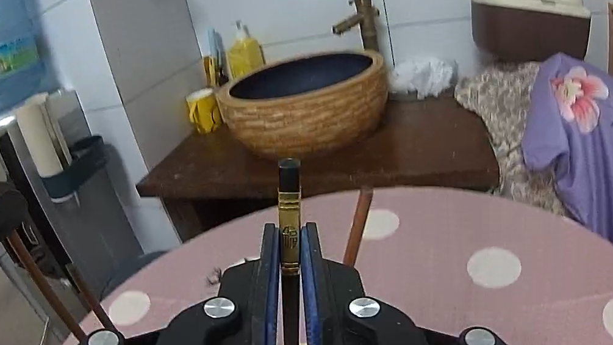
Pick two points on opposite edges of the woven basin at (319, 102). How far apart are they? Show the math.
Actual size ≈ 34.6 cm
Edges: (224, 120), (387, 91)
Size in the image = √((387 − 224)² + (120 − 91)²) = 166 px
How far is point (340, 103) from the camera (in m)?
0.691
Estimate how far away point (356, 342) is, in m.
0.071
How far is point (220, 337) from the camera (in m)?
0.071
